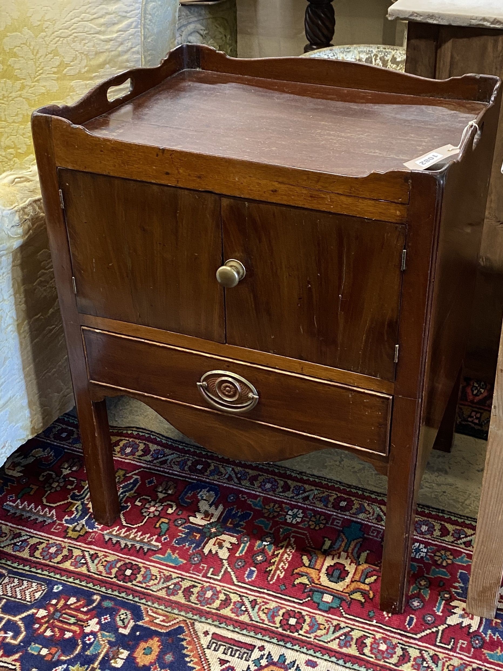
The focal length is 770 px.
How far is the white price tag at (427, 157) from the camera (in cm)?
93.7
